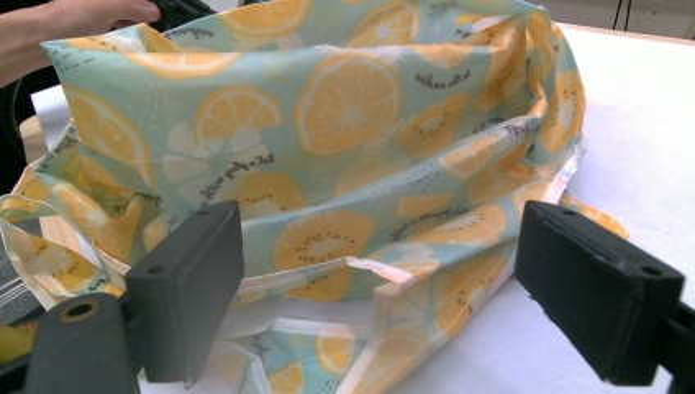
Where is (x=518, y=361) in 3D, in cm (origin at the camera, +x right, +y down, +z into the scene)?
(7.7, 7.4, 16.0)

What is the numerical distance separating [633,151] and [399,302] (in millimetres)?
206

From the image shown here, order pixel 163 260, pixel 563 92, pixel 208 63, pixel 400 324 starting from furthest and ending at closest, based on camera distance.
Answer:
pixel 563 92 > pixel 400 324 > pixel 208 63 > pixel 163 260

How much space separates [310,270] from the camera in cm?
15.4

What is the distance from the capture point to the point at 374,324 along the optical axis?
6.56 inches

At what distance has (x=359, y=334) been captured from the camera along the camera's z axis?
0.177 metres

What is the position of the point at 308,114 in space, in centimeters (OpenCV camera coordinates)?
(-1.6, -3.4, 14.6)

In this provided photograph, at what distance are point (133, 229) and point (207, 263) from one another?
15.7 cm

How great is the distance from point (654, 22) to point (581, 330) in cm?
153.6

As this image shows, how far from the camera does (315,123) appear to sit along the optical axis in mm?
150

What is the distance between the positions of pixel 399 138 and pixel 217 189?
0.288 ft

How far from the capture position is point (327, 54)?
14.0cm

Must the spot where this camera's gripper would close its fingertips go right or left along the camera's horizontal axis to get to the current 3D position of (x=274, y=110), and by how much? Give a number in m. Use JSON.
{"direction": "left", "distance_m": 0.037}

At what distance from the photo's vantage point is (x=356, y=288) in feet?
0.603

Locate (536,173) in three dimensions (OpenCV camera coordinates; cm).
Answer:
(10.9, -1.3, 20.4)

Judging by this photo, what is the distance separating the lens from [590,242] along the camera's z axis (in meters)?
0.077

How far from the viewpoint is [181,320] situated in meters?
0.067

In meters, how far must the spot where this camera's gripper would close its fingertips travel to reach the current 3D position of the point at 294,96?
0.061

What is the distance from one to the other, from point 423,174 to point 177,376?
123 millimetres

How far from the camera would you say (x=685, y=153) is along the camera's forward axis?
0.232m

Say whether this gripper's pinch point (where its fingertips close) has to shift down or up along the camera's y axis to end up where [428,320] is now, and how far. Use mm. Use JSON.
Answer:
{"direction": "down", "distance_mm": 50}

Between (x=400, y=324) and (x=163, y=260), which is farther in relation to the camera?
(x=400, y=324)

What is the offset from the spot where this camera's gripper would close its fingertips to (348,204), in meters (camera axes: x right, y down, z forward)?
(-0.008, -0.003, 0.042)

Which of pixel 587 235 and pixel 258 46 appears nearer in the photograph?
pixel 587 235

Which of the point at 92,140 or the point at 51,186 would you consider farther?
the point at 51,186

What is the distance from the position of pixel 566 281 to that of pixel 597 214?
14.7 cm

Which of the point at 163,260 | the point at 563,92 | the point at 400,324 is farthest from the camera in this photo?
the point at 563,92
